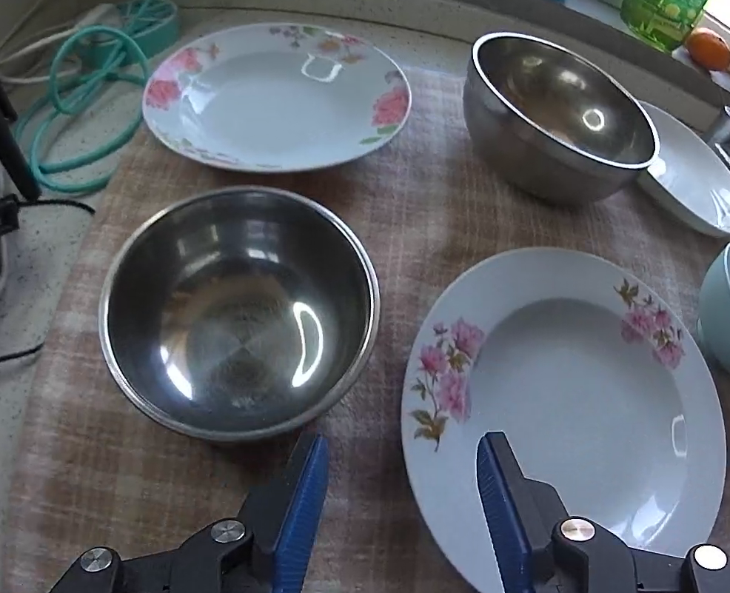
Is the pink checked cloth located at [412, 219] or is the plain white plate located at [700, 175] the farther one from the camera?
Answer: plain white plate
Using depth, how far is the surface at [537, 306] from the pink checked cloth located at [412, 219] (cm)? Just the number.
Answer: 9.2
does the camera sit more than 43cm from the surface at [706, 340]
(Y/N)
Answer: N
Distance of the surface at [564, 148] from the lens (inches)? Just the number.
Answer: 9.0
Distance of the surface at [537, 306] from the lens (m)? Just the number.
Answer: 0.230
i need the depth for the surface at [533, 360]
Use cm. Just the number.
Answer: 22.6
